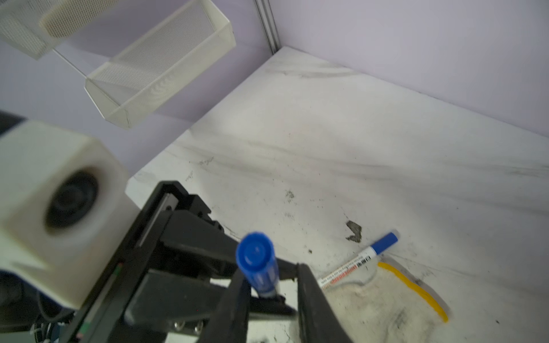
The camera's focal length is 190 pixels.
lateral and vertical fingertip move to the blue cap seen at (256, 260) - left: 4 millimetres; up: 33 millimetres
